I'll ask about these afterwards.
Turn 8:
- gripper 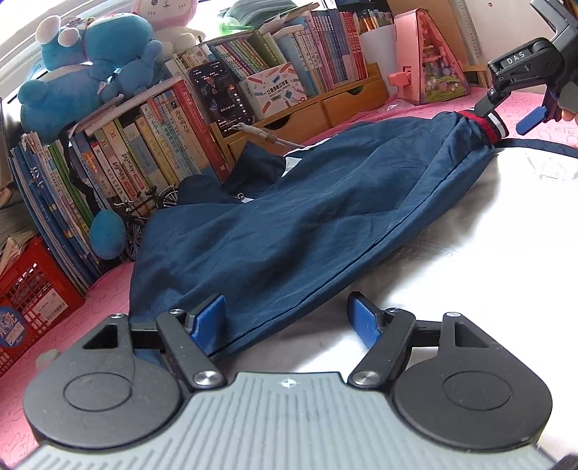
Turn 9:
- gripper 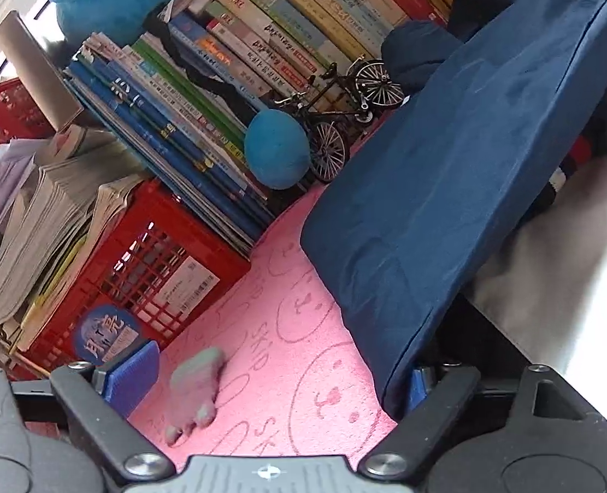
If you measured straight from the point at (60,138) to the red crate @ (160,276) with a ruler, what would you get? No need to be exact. About 0.18m, straight-line.
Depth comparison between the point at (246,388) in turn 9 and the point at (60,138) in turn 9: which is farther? The more distant is the point at (60,138) in turn 9.
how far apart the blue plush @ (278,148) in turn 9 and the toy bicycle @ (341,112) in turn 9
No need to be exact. 0.08m or so.
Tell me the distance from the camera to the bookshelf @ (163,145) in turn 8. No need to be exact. Roughly 0.43m.
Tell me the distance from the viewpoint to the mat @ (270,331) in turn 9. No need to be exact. That's 0.29m.
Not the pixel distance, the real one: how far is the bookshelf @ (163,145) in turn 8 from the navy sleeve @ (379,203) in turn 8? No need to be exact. ~0.40m
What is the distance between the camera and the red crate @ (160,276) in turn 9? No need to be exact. The camera is 0.41m from the red crate @ (160,276) in turn 9.
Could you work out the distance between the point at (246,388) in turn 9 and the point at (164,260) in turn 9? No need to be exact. I get 0.20m.
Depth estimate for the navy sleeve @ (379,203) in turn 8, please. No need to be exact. Looks like 0.20m.
